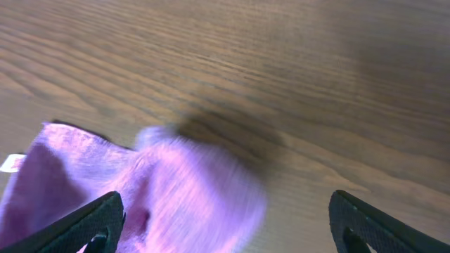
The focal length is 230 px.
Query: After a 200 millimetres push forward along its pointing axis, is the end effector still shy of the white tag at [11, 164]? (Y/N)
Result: N
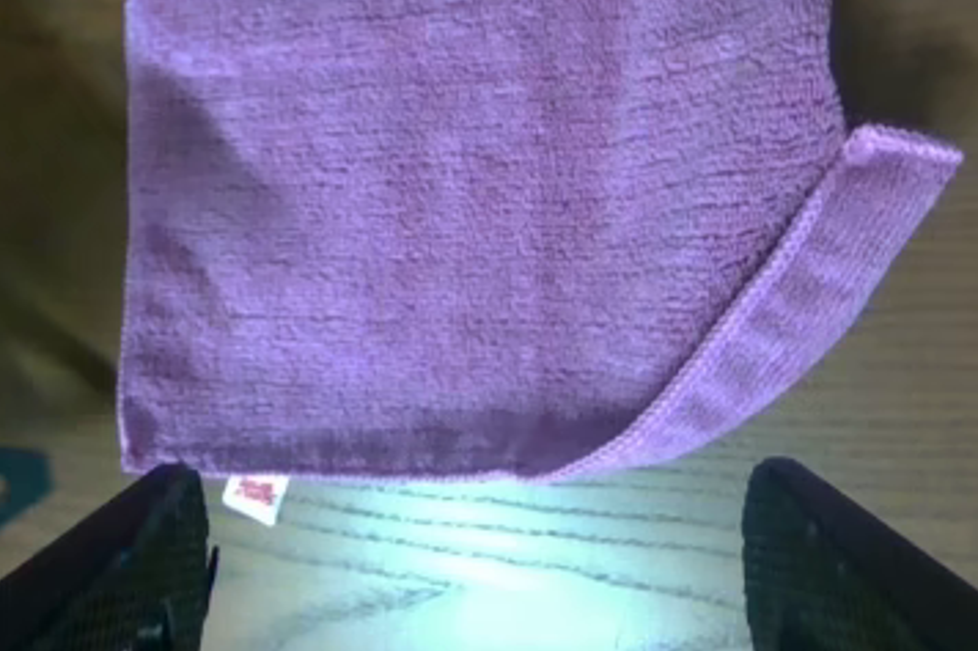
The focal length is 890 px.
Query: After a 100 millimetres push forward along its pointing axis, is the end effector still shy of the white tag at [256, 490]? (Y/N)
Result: Y
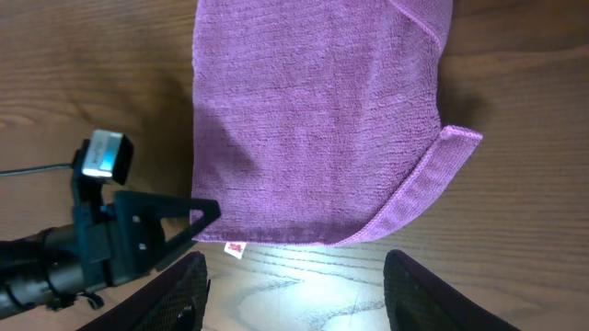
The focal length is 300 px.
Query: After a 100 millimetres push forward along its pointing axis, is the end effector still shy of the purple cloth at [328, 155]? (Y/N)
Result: Y
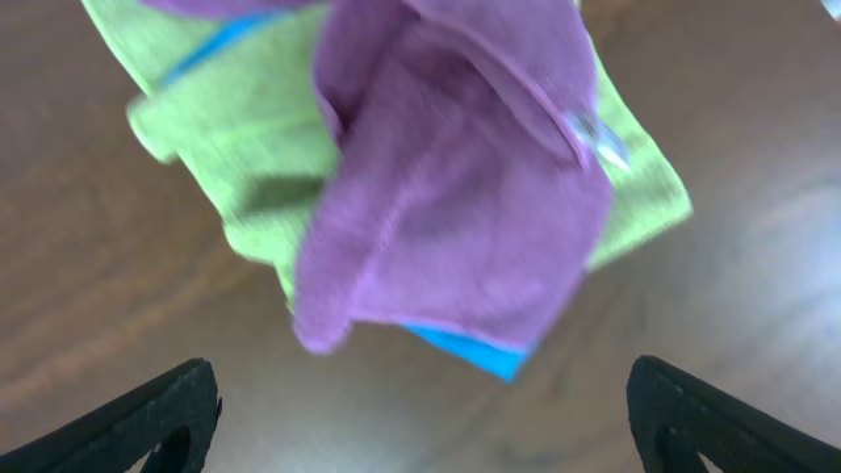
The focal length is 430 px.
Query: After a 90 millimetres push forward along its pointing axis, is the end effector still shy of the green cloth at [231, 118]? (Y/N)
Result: Y
